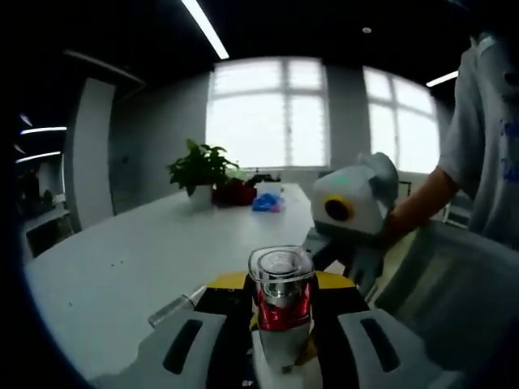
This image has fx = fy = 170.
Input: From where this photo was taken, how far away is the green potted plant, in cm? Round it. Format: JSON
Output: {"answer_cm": 85}
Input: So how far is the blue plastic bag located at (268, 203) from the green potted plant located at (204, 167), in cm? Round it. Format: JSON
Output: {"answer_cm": 41}
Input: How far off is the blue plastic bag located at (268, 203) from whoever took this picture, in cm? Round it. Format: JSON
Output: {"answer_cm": 78}
